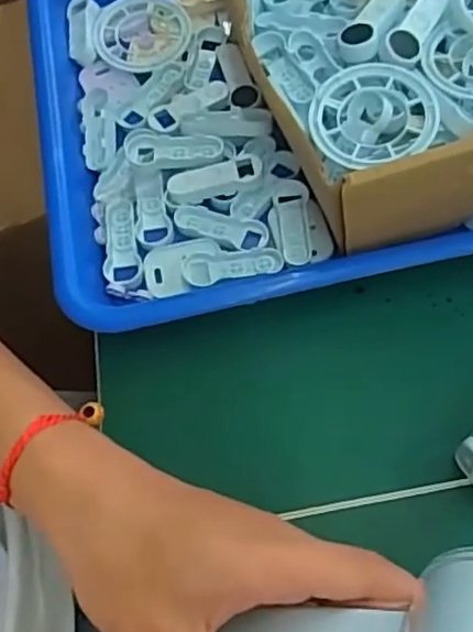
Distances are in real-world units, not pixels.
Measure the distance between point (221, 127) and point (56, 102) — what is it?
0.096 m

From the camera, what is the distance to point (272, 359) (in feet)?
1.206

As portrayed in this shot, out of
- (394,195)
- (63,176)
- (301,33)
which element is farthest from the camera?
(63,176)

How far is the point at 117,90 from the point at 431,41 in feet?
0.611

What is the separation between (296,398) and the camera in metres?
0.366

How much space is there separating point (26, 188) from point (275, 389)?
460 millimetres

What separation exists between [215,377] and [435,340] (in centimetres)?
12.0

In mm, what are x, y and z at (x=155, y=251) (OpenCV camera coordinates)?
(-40, -34, 354)

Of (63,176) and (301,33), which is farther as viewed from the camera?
(63,176)

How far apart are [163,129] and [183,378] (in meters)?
0.139

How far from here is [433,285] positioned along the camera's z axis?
338 millimetres

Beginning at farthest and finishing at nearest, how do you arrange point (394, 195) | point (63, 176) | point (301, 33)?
point (63, 176)
point (301, 33)
point (394, 195)

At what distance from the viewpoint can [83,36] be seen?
413mm

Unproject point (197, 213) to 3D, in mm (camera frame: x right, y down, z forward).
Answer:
(-19, -55, 360)

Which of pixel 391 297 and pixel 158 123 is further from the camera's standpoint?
pixel 158 123

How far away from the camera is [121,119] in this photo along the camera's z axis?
0.394 meters

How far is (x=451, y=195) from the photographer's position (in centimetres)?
30.2

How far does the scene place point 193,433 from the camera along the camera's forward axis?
1.225 feet

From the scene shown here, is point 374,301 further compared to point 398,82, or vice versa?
point 374,301

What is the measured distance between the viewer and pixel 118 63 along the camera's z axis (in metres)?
0.409

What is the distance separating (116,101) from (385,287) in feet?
0.632

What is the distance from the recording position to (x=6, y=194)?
0.723m

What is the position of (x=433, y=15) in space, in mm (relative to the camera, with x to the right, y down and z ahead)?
(95, -145, 311)
